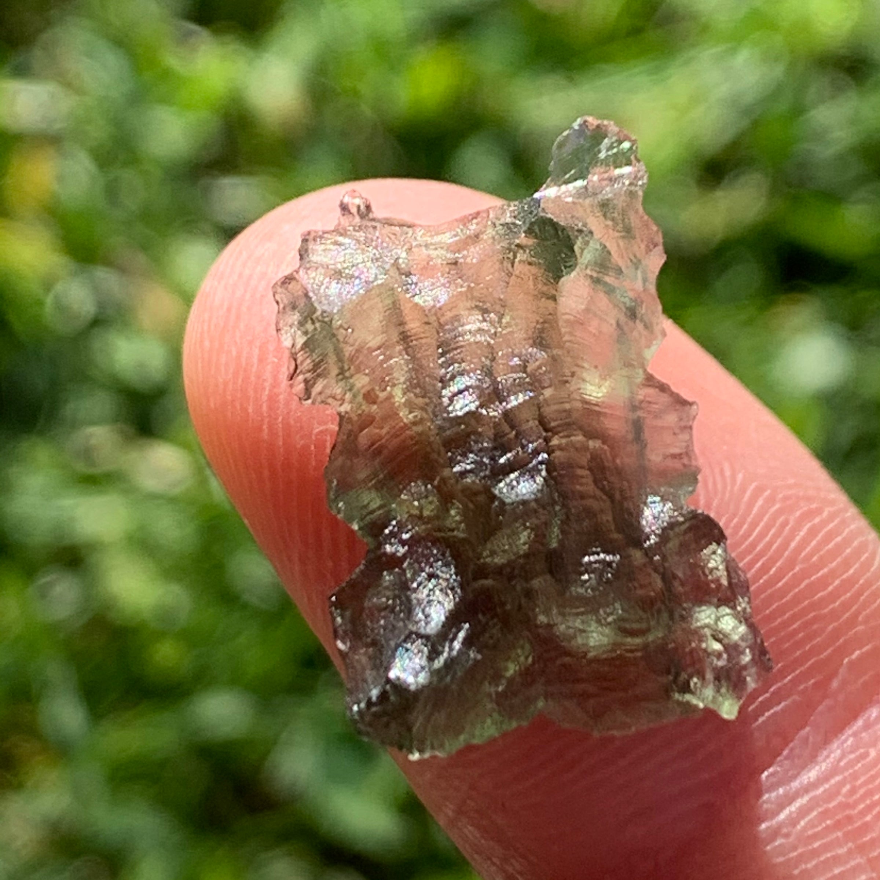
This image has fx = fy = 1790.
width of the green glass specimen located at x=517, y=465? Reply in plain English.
Somewhere near 0.5 inches.

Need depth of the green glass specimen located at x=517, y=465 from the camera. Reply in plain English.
It's 2.5 inches away.

